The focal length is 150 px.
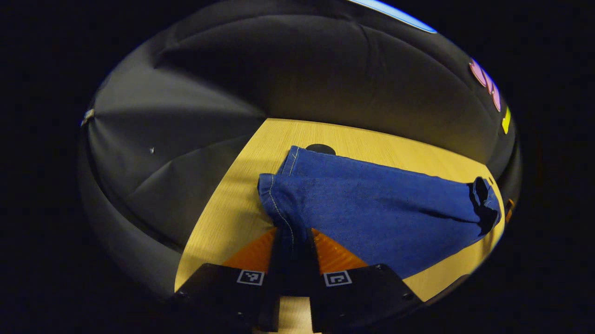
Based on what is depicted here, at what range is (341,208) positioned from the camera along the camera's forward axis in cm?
16.4

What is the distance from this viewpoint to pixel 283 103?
28.4 cm

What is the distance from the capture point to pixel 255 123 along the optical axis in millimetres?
315

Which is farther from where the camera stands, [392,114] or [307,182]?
[392,114]

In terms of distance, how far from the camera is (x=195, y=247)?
122 millimetres

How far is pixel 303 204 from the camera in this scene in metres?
0.16

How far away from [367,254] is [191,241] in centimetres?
20.5

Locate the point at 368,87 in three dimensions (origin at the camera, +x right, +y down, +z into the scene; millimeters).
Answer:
(136, -177, 216)

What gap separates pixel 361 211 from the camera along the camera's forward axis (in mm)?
162

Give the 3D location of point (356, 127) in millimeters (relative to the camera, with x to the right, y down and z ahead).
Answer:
(145, -117, 328)

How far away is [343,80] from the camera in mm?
215

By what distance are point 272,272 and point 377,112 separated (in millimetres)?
349

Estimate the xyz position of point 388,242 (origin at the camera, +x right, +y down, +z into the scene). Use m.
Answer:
(0.107, 0.096, 0.129)

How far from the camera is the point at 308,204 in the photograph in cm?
16.4

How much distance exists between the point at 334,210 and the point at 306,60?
0.27 meters

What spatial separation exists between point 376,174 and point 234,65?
1.063 feet

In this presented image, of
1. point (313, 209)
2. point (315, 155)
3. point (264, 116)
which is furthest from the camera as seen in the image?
point (264, 116)

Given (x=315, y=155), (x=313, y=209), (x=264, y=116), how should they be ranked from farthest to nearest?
(x=264, y=116)
(x=315, y=155)
(x=313, y=209)

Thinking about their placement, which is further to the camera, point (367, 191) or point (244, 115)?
point (244, 115)

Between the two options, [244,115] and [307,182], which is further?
[244,115]

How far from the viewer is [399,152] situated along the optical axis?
27.6 cm

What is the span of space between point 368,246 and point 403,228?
0.06 m

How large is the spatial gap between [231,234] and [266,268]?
96 millimetres
